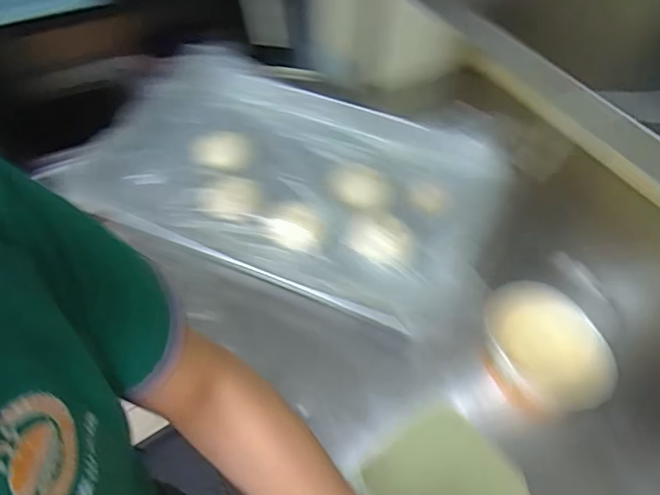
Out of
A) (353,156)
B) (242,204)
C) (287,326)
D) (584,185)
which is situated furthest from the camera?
(584,185)

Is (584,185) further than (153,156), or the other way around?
(584,185)

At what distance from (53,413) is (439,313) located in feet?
1.536

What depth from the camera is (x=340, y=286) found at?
26.90 inches

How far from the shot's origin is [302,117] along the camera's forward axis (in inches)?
37.72

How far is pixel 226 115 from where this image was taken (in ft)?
3.081

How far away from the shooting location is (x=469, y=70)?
1015 millimetres

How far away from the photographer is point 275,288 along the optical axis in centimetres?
73.0

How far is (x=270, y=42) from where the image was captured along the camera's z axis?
1.715 metres

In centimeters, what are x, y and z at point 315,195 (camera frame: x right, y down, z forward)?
(-2.2, -8.3, 80.5)

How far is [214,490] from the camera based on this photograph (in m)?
1.289

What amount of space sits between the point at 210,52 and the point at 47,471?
0.885 m

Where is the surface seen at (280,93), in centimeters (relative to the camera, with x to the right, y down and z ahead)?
(-9.5, -29.3, 96.0)

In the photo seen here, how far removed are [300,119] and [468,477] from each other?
26.49 inches

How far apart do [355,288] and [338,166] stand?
0.895 ft

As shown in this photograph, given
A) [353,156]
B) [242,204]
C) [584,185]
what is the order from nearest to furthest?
[242,204] < [353,156] < [584,185]

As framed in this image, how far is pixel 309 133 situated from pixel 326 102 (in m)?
0.066

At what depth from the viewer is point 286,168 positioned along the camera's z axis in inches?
33.04

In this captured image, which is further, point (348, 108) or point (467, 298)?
point (348, 108)

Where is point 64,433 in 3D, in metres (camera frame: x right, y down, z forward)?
(-0.129, 0.091, 0.246)

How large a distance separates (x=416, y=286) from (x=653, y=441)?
1.259ft

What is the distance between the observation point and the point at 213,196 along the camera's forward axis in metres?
0.809

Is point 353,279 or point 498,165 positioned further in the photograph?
point 498,165
